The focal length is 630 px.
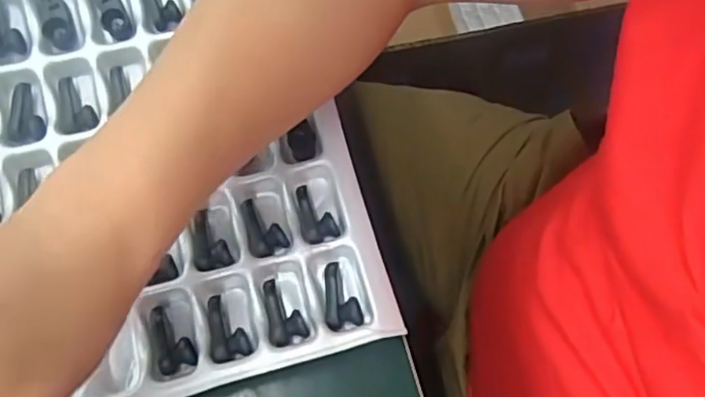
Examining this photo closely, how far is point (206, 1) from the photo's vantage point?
294 millimetres

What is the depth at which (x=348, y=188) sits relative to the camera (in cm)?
35.6

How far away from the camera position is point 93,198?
9.70 inches

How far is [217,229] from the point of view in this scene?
0.359 m

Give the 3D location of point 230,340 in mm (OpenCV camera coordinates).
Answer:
(-63, 73, 324)

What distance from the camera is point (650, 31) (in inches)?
10.65

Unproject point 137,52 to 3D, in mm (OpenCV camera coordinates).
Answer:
(-130, -89, 380)

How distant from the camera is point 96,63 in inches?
14.73

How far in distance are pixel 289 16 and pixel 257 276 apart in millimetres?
137

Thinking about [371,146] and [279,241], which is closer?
[279,241]

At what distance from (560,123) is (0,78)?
425 mm

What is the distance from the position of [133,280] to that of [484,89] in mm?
485

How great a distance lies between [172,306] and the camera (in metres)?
0.340

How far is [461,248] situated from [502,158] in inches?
3.66

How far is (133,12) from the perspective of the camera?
38.9cm

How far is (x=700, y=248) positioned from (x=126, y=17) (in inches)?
13.12

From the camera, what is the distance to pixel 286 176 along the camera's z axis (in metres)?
0.362

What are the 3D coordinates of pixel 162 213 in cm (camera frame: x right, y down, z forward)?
(-7.8, 0.6, 26.0)

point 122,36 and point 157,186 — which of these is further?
point 122,36

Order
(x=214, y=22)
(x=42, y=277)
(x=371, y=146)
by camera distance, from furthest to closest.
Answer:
(x=371, y=146) > (x=214, y=22) > (x=42, y=277)

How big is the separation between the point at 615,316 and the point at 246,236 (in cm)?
19.4

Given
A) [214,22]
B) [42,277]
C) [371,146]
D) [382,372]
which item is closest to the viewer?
[42,277]

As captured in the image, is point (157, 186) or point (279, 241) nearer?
point (157, 186)
